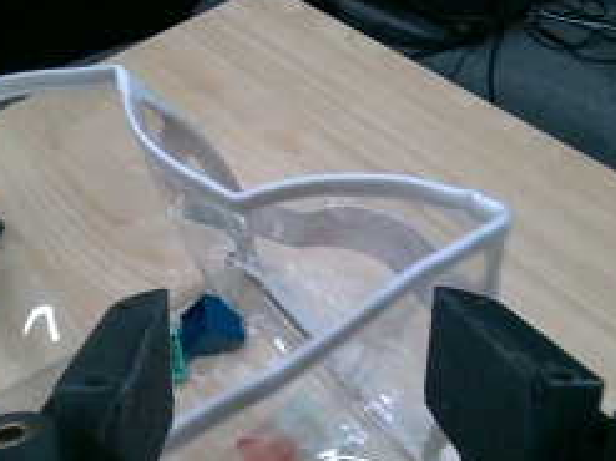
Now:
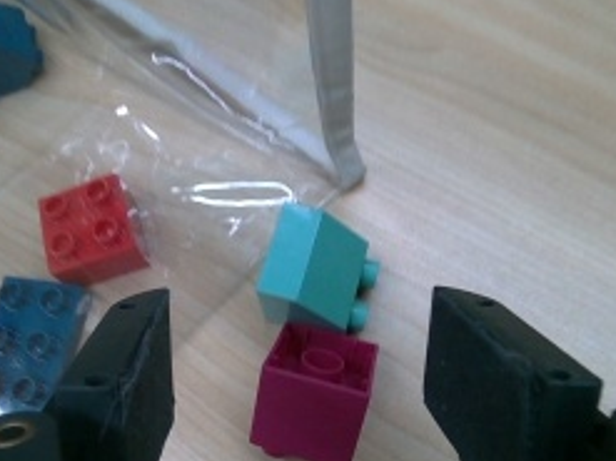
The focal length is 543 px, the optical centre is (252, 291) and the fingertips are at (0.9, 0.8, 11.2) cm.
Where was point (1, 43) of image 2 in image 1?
[226, 330]
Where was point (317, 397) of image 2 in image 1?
out of view
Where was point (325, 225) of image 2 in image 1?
out of view
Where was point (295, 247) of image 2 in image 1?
out of view
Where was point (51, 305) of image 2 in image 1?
out of view
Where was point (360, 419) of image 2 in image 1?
out of view
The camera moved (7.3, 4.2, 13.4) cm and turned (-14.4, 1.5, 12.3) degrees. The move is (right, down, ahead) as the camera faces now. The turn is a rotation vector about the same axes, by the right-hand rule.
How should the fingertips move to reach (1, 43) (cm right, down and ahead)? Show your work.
Same point in image 1: (226, 330)
Lens distortion: small
With the camera's turn undone = (226, 330) rotated by (14.4, -1.5, -12.3) degrees = (206, 200)
Parallax in x = 206 − 1 = 205 px
Pixels from centre = 206 − 252 = -46 px
Depth = (focal length × move right − pixels from centre × move ahead) / parallax = (543 × 7.3 − (-46) × 13.4) / 205 = (3963.9 − (-616.4)) / 205 = 4580.3 / 205 = 22.3 cm
Right of the camera = (x − centre x) × depth / focal length = (1 − 252) × 22.3 / 543 = -10.3 cm
Down from the camera = (y − centre y) × depth / focal length = (43 − 291) × 22.3 / 543 = -10.2 cm
From the fingertips = (right, down, depth) − fingertips = (-10.3, -10.2, 22.3) − (0.9, 0.8, 11.2) = (-11.2, -11.0, 11.1) cm
Would the fingertips close on that exact spot? no
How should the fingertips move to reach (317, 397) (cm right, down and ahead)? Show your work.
Same point in image 1: out of view, so can't triangulate
Depth ≈ 15.0 cm
Right of the camera = (x − centre x) × depth / focal length = (317 − 252) × 15.0 / 543 = 1.8 cm
Down from the camera = (y − centre y) × depth / focal length = (397 − 291) × 15.0 / 543 = 2.9 cm
From the fingertips = (right, down, depth) − fingertips = (1.8, 2.9, 15.0) − (0.9, 0.8, 11.2) = (0.9, 2.1, 3.8) cm
Would the fingertips close on that exact spot? no
